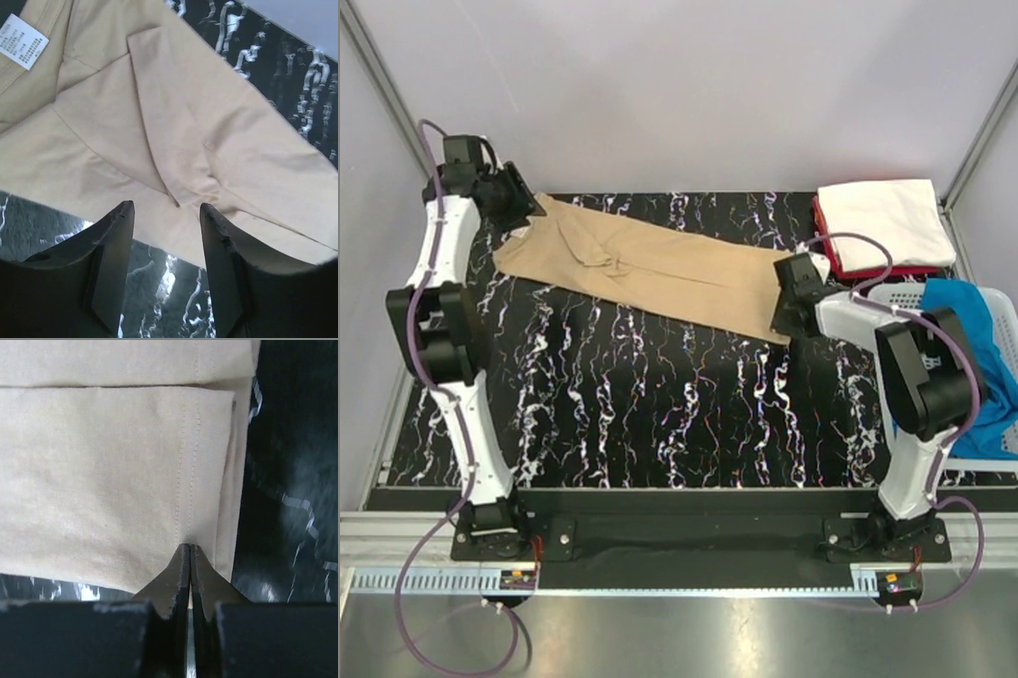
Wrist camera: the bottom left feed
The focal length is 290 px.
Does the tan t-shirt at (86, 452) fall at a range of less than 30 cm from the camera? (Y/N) Y
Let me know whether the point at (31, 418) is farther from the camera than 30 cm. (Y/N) N
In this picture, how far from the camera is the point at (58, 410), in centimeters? Roughly 14.6 cm from the viewpoint.
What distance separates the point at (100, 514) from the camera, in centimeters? Looks like 15.4 cm.
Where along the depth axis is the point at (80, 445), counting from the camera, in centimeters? The camera is 14.8 cm from the point at (80, 445).
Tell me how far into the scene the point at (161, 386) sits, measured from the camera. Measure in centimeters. 13.3 cm.
